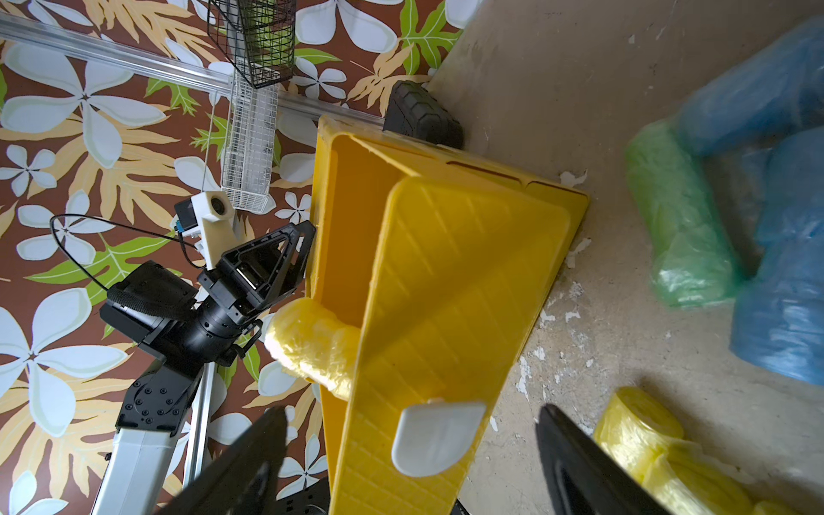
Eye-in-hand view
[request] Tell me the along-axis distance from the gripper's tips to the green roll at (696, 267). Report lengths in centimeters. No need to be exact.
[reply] approx. 8 cm
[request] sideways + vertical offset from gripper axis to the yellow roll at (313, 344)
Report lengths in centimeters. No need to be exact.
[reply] 6 cm to the left and 4 cm down
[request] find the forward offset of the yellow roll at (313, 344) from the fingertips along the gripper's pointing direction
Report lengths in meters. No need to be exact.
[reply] approx. 0.07 m
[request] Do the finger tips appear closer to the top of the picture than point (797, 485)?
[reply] yes
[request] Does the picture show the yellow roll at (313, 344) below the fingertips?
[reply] no
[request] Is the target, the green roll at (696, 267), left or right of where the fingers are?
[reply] right
